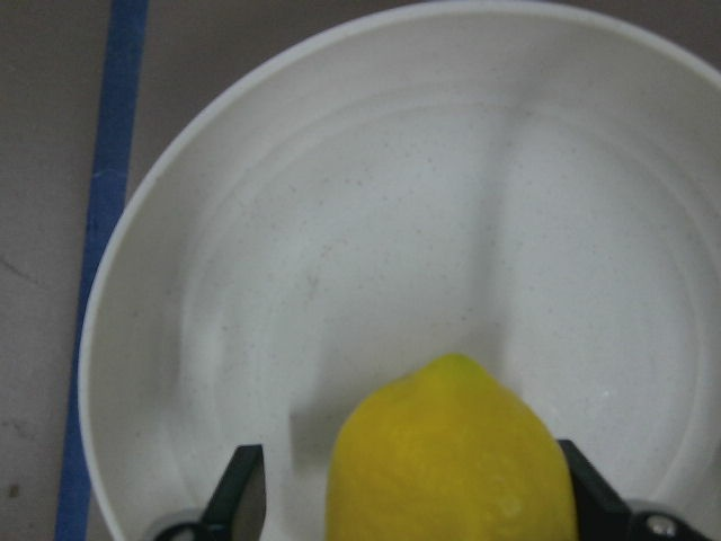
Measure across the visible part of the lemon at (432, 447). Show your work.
Real size ≈ 5.3 cm
Opposite edges: (335, 447), (559, 447)
Size in pixels = 559 − 335 = 224 px
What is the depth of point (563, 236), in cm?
14.8
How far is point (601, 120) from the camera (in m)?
0.14
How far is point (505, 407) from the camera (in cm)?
12.0
